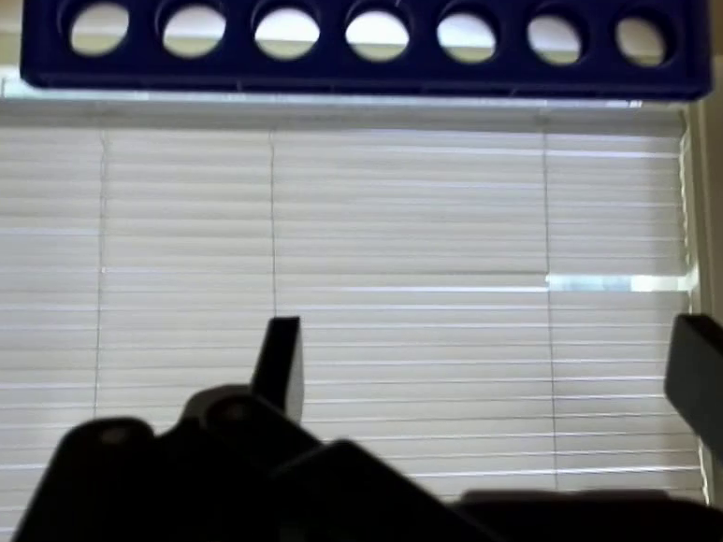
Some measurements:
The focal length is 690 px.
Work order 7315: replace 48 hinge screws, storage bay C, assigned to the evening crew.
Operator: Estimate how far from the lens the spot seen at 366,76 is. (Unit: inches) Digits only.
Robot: 9.9
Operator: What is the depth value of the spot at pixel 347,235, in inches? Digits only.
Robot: 31.5
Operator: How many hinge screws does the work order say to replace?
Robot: 48 hinge screws
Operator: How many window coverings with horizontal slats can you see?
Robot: I can see one, a set of pale blinds.
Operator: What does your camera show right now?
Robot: It shows pale horizontal blinds over a window, with a dark blue bar with round holes along the top and dark gripper parts in the lower foreground.
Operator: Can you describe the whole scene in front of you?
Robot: A window covered by closed, light-coloured blinds fills most of the view, with daylight coming through a small gap on the right. Across the top is a dark blue piece with a row of round holes. My dark gripper shows in silhouette at the bottom and right.
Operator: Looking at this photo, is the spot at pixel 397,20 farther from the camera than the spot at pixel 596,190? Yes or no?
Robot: no
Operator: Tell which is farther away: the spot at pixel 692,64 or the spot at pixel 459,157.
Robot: spot at pixel 459,157
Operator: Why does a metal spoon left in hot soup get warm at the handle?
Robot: Metal conducts heat well, so the heat travels from the soup along the spoon to the handle.
